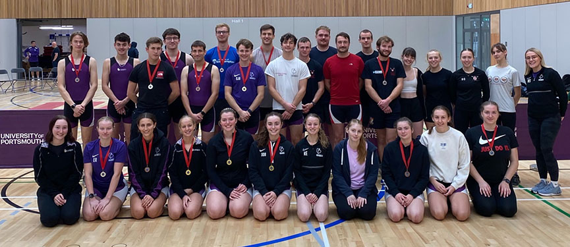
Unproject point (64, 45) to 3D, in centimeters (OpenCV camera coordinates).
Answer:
(-1165, -415, 2862)

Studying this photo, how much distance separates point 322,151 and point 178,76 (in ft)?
7.52

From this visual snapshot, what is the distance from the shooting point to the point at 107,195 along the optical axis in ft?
17.6

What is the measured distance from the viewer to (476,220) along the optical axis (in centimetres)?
521

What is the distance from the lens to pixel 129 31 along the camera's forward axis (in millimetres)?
21953

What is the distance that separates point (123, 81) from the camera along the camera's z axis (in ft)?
21.5

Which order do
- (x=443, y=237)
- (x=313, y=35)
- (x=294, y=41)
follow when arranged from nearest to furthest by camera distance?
(x=443, y=237) < (x=294, y=41) < (x=313, y=35)

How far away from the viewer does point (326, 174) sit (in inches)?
216

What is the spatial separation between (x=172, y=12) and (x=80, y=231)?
705 inches

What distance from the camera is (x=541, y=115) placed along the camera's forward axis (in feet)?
20.7

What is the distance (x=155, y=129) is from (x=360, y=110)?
2498mm

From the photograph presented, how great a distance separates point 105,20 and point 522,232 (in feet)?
66.9

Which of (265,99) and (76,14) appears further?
(76,14)

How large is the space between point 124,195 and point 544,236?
159 inches

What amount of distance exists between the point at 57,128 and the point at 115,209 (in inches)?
38.3

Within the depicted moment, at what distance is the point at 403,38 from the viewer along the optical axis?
22.1 m

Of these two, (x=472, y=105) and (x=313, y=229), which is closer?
(x=313, y=229)

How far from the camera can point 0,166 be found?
7.64 meters

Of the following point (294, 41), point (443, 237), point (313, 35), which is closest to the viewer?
point (443, 237)

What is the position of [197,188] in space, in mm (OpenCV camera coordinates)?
(-907, 675, 5598)

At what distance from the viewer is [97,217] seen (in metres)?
5.34

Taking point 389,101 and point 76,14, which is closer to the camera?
point 389,101

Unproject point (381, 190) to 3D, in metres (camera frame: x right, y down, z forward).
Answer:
(1.16, 0.80, 6.52)
